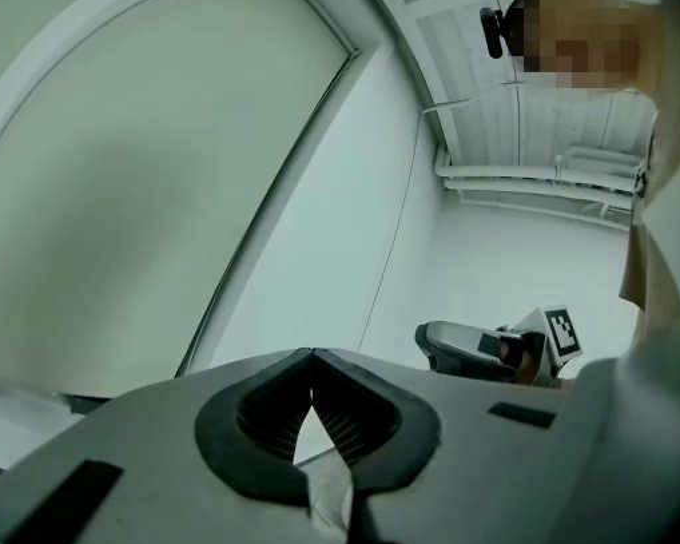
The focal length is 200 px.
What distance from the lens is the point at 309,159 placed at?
2.072 ft

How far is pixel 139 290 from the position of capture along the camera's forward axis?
399 millimetres

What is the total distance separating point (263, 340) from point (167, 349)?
1.065 ft

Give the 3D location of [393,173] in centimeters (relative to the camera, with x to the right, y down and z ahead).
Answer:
(31.4, -54.9, 106.1)

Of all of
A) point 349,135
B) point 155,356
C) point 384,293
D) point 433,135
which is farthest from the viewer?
point 433,135

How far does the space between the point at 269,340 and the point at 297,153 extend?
2.387ft

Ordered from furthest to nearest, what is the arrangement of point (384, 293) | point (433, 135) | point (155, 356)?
point (433, 135)
point (384, 293)
point (155, 356)

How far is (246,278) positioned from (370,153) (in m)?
0.786

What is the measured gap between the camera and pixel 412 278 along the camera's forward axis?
5.195 feet

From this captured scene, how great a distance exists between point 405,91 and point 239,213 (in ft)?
4.379

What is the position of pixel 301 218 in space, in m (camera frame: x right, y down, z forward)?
(-0.130, -0.182, 0.663)

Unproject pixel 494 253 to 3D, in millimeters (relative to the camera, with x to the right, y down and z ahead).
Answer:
(1318, -130, 1541)

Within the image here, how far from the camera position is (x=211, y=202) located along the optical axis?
0.508 m

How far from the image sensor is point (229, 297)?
0.602m

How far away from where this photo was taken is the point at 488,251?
1.571 metres

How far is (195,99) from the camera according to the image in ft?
1.214

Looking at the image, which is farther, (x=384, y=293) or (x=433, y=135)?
(x=433, y=135)

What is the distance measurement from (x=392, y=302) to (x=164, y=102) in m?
1.511

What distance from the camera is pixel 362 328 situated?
46.33 inches

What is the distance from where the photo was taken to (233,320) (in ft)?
1.848

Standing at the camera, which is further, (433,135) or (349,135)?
(433,135)

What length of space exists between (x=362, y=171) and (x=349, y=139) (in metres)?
0.157

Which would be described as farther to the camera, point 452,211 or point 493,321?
point 452,211
